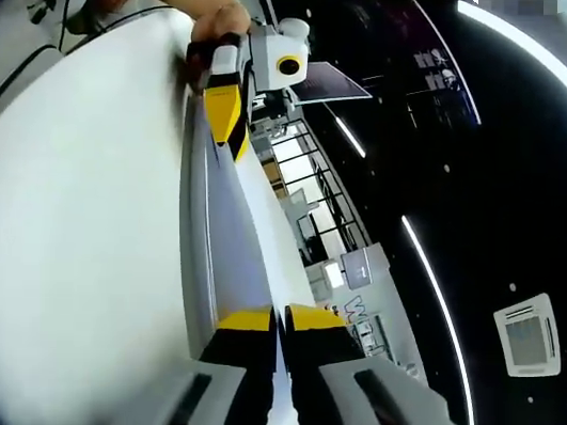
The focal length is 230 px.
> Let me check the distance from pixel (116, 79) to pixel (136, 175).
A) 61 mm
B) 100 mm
A)
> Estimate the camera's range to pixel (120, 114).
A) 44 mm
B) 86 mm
B)
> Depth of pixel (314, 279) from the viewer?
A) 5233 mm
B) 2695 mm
B)
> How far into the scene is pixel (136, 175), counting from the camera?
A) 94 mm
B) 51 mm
A)
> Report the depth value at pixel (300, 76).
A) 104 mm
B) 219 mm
B)
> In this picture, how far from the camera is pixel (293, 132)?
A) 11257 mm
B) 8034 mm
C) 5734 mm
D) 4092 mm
C)
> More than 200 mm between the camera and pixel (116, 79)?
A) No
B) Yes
A)
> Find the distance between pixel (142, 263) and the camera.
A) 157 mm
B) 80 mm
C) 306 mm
B)
